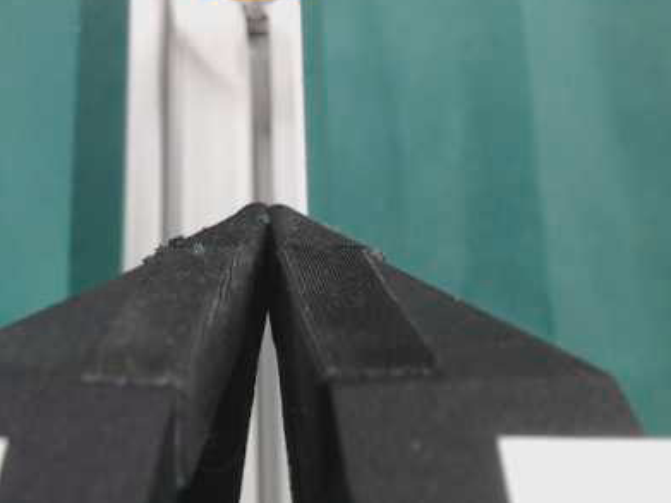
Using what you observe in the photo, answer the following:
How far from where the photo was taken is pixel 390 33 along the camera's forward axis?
0.386m

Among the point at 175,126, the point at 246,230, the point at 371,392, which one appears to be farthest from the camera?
the point at 175,126

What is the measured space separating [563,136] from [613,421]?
326 millimetres

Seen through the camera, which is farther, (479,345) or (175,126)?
(175,126)

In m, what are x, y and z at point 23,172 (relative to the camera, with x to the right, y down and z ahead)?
(-0.105, -0.026, 0.361)

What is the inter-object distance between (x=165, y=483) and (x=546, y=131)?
333 millimetres

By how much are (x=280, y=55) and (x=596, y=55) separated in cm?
11.3

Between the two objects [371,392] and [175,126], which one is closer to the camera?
[371,392]

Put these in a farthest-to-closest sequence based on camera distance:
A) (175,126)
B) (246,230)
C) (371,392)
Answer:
(175,126) > (246,230) > (371,392)

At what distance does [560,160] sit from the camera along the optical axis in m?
0.375

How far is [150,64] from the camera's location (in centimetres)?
36.0

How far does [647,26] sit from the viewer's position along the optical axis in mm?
396

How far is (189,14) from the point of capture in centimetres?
36.5

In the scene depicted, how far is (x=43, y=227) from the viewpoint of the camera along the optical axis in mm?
356

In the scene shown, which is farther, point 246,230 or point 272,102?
point 272,102

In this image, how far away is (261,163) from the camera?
35.3cm

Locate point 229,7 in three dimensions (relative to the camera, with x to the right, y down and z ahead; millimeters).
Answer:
(-36, -83, 368)

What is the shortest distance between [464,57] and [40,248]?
0.160 m

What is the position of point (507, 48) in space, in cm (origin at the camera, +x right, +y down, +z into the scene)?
(6.1, -7.2, 38.8)

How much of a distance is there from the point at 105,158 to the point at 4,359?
306 millimetres

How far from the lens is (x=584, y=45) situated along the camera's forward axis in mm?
391

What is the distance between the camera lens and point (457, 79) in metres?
0.382

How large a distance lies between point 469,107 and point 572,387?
322mm
